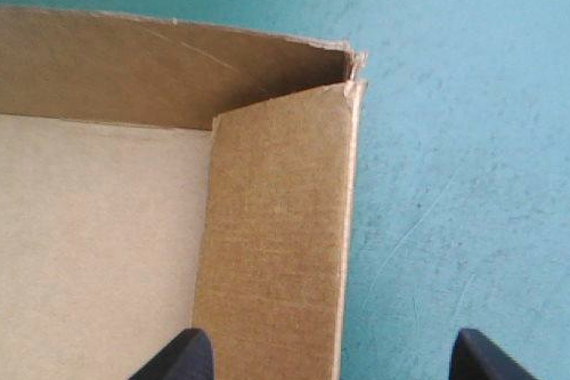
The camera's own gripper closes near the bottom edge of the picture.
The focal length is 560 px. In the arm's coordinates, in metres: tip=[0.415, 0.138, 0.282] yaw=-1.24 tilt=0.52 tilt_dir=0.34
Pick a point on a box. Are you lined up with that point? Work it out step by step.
Box: at (131, 145)
Where the gripper would land: (325, 346)
Error right in the picture ≈ -0.111 m
Error up in the picture ≈ 0.104 m
Picture right, in the arm's axes = (cos(yaw), sin(yaw)) = (cos(-1.24), sin(-1.24)) = (0.325, -0.946)
Picture up, in the arm's axes = (-sin(yaw), cos(yaw)) = (0.946, 0.325)
Move = error right · picture right + error up · picture up = -0.111 · (0.325, -0.946) + 0.104 · (0.946, 0.325) = (0.062, 0.139) m
New position = tip + move = (0.415, 0.138) + (0.062, 0.139) = (0.477, 0.277) m
Length of the move = √(0.062² + 0.139²) = 0.152 m
Lined up (within 0.02 m)? 0.152 ≥ 0.02, so no
